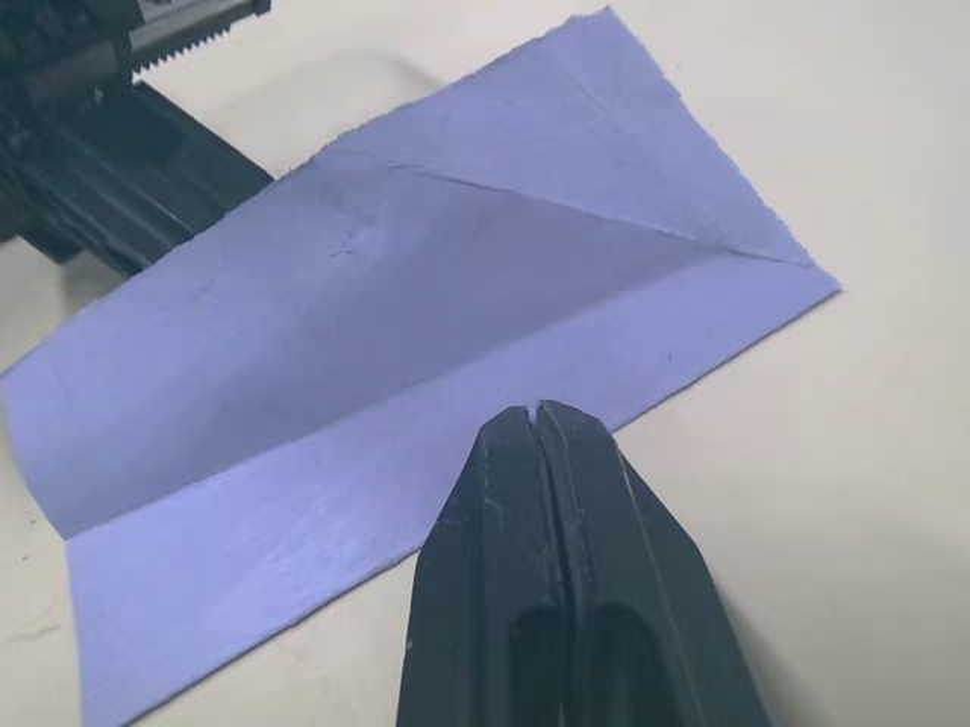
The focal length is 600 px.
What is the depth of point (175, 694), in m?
0.087
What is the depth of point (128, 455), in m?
0.105
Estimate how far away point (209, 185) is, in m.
0.118
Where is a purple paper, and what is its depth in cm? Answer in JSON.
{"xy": [244, 432], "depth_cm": 10.8}
